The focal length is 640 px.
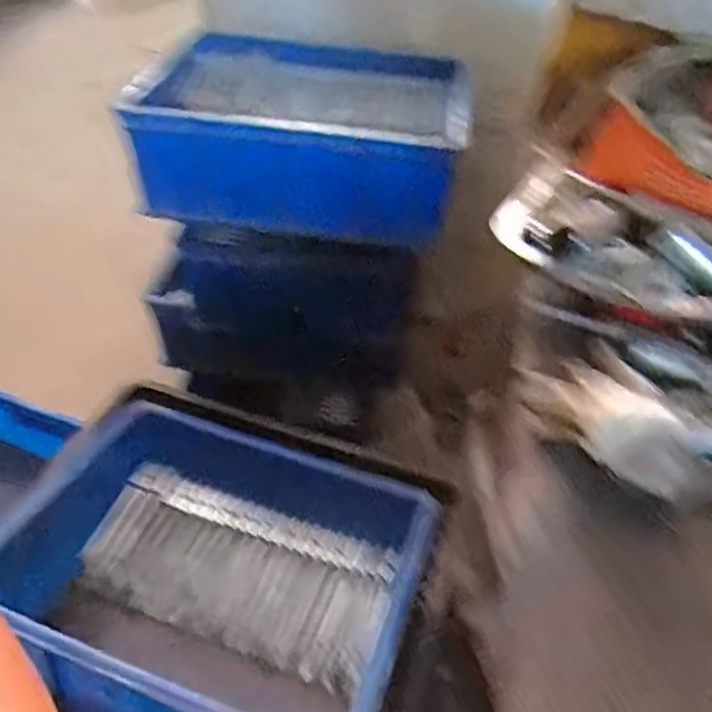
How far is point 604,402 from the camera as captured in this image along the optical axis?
371mm

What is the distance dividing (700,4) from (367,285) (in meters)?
0.560

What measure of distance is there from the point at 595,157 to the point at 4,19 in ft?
7.961

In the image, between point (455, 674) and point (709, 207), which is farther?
point (455, 674)

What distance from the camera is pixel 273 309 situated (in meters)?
0.960

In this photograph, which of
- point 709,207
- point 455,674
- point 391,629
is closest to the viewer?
point 709,207

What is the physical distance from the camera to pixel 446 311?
3.990 ft

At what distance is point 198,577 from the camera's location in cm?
63.5

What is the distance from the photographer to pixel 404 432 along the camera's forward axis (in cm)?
115.3

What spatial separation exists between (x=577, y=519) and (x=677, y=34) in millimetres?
387

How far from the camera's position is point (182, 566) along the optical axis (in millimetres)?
640

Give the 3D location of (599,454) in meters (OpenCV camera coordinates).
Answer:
(0.137, 0.055, 0.359)

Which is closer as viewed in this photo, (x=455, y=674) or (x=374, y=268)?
(x=455, y=674)

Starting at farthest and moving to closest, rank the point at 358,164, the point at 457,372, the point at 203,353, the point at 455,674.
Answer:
the point at 457,372, the point at 203,353, the point at 358,164, the point at 455,674

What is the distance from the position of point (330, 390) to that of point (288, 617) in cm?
57.5

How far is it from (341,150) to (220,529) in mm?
437

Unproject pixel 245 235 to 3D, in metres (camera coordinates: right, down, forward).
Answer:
(-0.147, -0.162, 0.853)

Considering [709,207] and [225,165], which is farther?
[225,165]

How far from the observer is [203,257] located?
34.60 inches

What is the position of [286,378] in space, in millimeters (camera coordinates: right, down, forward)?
(-121, 40, 1107)

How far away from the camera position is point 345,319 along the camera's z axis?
1.023 metres

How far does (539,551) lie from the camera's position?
13.90 inches

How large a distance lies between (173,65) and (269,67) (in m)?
0.131
